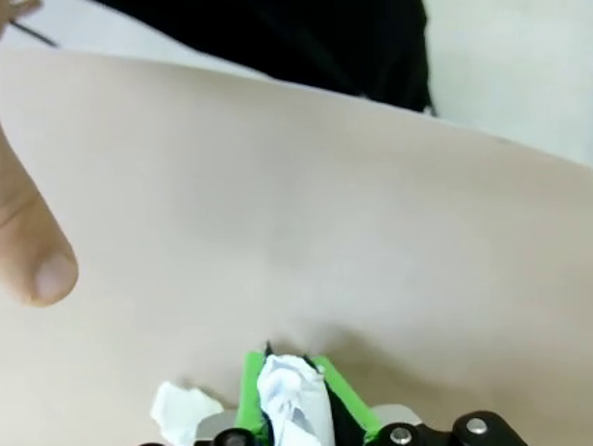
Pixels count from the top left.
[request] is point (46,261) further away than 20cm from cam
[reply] No.
